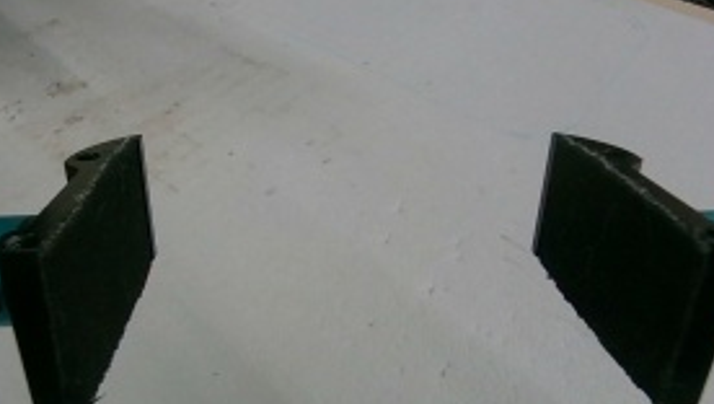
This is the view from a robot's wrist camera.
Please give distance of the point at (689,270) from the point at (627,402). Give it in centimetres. They're about 13.1 cm apart.
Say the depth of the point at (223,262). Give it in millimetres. Roughly 213 mm.
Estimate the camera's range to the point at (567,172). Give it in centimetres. Depth: 10.6 cm.
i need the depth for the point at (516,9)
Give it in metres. Roughly 0.385 m from the viewpoint.
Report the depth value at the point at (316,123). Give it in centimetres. Close to 28.0 cm.
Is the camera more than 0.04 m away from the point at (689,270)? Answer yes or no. Yes
